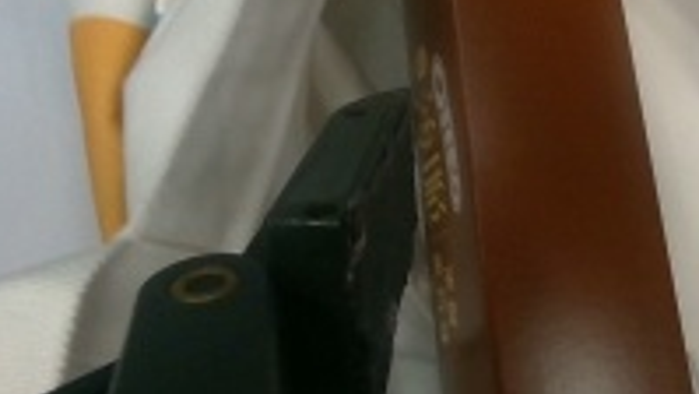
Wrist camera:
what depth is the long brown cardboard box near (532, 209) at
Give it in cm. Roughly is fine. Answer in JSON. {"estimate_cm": 17}
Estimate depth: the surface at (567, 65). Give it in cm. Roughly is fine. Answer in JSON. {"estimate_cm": 18}
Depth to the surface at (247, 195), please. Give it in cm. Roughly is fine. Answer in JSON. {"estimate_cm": 16}
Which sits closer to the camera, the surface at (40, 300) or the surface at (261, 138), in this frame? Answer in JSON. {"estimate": "surface at (40, 300)"}
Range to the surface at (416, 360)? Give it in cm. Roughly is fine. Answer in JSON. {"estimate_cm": 23}
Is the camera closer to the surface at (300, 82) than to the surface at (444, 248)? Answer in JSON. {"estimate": true}
